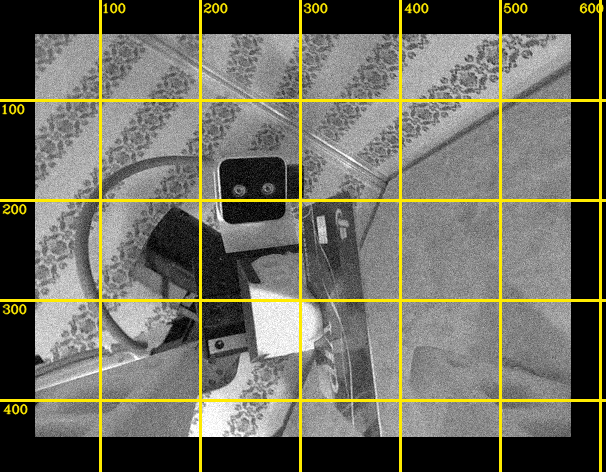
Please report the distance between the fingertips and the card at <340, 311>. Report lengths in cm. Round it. 3 cm
